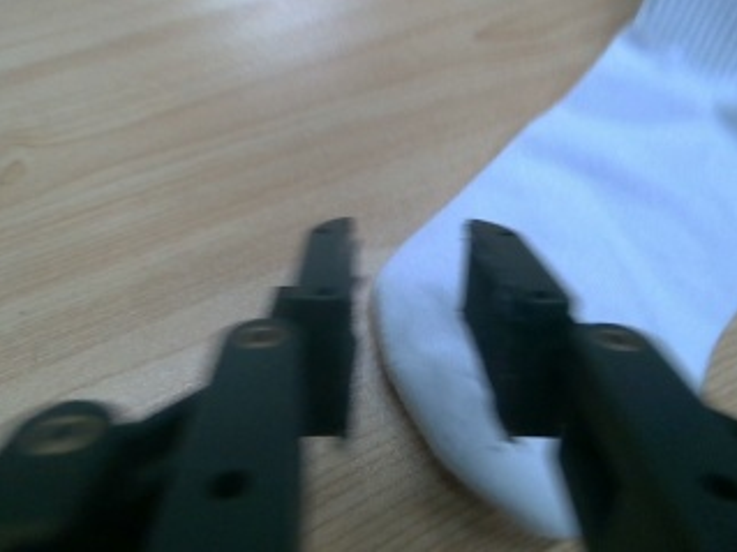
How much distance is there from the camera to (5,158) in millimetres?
149

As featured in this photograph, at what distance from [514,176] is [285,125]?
0.238 ft

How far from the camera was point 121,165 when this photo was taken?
15.0cm

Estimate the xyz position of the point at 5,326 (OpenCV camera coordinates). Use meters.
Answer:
(-0.094, 0.013, 0.130)

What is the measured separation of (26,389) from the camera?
12.5cm

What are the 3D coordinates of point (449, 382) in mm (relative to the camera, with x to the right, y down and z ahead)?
(18, 24, 111)

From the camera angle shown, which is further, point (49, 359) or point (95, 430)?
point (49, 359)

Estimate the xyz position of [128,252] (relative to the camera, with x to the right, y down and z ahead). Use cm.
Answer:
(-6.6, -0.6, 13.9)

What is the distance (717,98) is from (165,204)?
18.4cm

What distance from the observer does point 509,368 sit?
8.1cm

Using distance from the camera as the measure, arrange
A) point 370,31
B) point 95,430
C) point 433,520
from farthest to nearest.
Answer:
point 370,31
point 433,520
point 95,430

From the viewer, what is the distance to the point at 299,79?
165mm

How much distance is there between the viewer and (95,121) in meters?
0.155

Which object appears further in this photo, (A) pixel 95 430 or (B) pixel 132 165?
(B) pixel 132 165

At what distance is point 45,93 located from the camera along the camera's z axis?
15.8cm

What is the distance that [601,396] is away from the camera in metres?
0.064

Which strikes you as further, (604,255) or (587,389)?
(604,255)

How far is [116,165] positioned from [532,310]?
0.129m

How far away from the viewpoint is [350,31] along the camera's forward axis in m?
0.174

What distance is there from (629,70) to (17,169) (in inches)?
7.89

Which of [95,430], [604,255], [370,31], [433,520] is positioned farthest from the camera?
[370,31]

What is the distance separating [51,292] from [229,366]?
0.091 m
